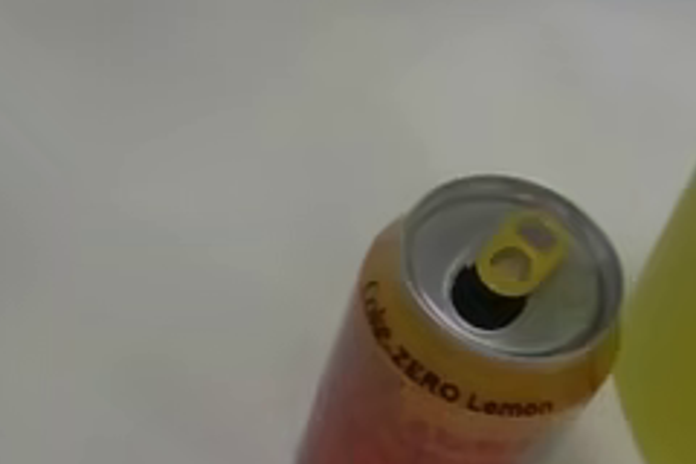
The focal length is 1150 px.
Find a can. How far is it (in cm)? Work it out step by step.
Pixel: (474, 332)
Endpoints: (340, 334), (569, 417)
Apparent span = sqrt((569 - 340)^2 + (417 - 334)^2) = 244 px
Physical span ≈ 6.0 cm
Distance from the camera = focal length * physical span / apparent span = 1150 * 6.0 / 244 = 28.3 cm
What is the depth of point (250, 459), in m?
0.37
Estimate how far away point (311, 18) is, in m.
0.49
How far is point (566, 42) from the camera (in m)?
0.50
